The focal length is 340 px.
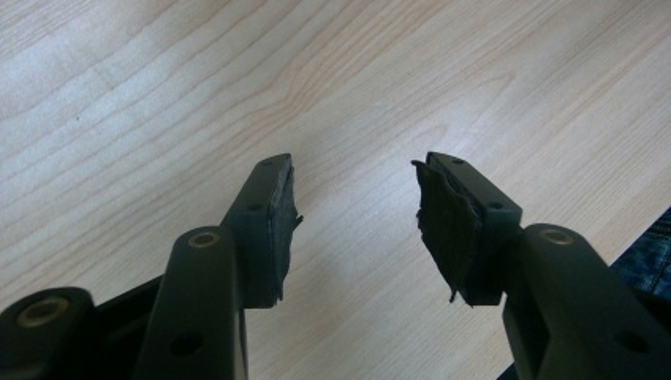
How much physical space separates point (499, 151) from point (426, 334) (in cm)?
10.3

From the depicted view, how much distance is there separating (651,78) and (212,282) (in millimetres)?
263

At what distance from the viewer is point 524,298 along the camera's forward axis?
7.0 cm

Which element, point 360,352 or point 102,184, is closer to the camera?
point 102,184

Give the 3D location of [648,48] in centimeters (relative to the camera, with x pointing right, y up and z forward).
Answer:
(18.2, 8.3, 20.0)

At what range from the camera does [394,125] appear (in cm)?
16.9

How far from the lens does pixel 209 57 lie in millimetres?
151

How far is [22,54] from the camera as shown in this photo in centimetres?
13.7

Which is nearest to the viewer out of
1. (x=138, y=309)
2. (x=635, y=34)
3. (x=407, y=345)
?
(x=138, y=309)

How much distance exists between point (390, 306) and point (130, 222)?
0.411ft

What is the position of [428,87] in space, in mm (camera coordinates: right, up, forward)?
(46, 51, 172)

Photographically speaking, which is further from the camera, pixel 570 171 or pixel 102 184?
pixel 570 171

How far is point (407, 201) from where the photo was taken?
171mm

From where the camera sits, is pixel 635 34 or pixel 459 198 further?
pixel 635 34

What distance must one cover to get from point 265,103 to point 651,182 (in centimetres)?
22.7

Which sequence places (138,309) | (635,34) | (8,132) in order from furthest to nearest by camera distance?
(635,34)
(8,132)
(138,309)

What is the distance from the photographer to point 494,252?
0.261 feet

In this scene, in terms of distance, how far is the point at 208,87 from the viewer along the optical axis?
15.1 centimetres

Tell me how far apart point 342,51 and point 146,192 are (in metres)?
0.109

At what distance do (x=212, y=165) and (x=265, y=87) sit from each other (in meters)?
0.042

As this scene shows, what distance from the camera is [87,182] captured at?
0.142 m

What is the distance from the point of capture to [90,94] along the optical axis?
0.466 feet

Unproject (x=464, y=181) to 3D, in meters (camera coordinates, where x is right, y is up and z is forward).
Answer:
(0.034, 0.002, 0.090)
